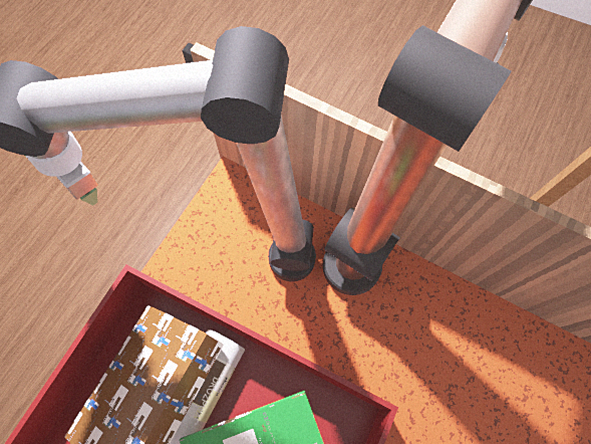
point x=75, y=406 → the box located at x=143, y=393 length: 20.9 cm
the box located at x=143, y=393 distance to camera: 82.5 cm
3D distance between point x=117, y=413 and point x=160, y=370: 10.8 cm
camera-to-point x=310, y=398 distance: 93.5 cm
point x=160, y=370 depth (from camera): 83.7 cm
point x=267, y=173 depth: 60.0 cm
